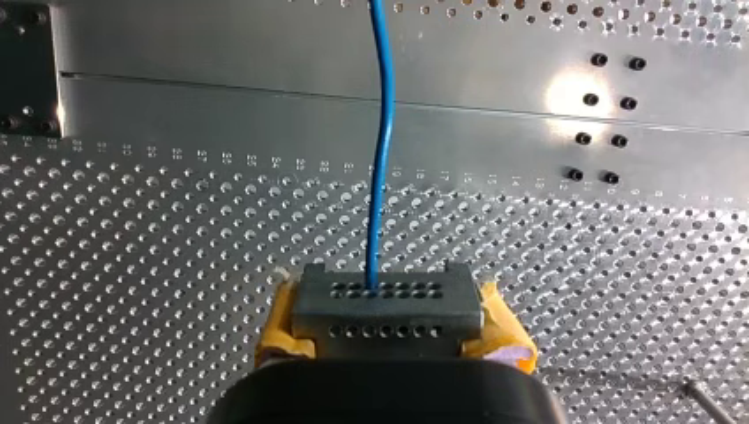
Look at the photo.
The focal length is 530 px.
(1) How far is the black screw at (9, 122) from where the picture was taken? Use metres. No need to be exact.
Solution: That's 0.42 m.
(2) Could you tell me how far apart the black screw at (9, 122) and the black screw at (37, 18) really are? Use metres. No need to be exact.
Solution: approx 0.08 m
